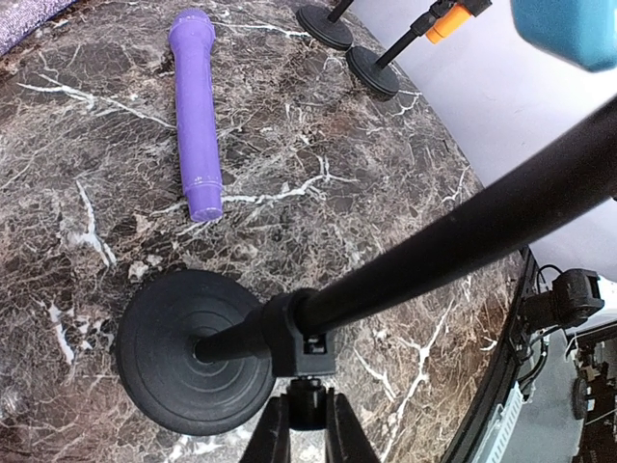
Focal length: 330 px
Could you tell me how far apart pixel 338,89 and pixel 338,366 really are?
About 35.6 cm apart.
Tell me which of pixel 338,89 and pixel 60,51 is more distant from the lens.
pixel 338,89
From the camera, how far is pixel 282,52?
Approximately 40.0 cm.
